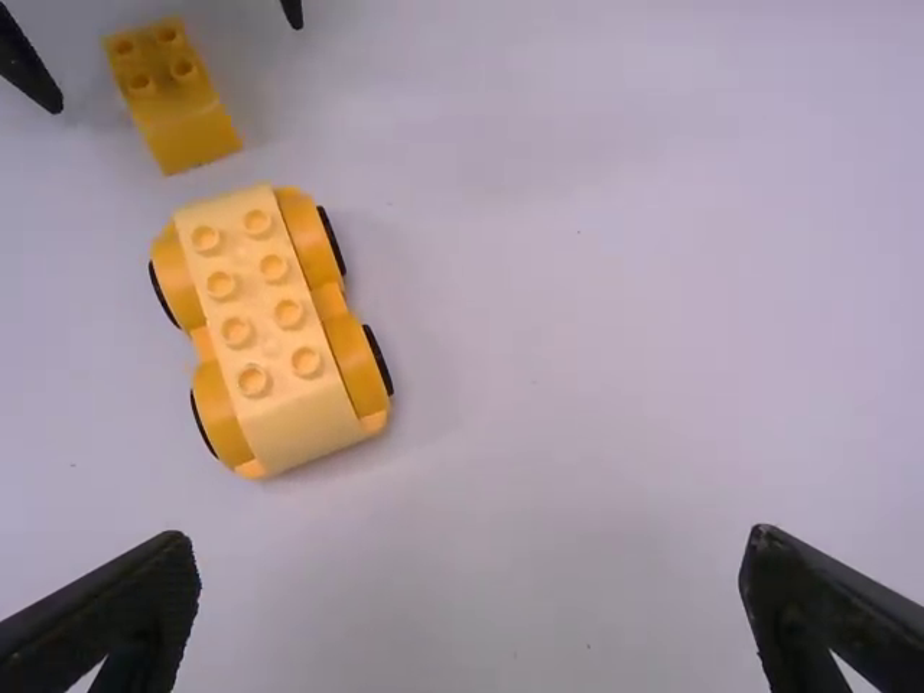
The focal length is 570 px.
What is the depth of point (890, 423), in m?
0.23
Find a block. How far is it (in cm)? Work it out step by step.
Position in the image: (181, 119)
Edge pixels: (131, 113), (208, 77)
Size in pixels = √((208 − 131)² + (113 − 77)²) = 85 px
Physical size ≈ 3.1 cm
Depth = focal length × physical size ÷ size in pixels = 570 × 3.1 ÷ 85 = 20.8 cm
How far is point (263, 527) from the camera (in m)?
0.19
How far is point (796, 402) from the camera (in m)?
0.23
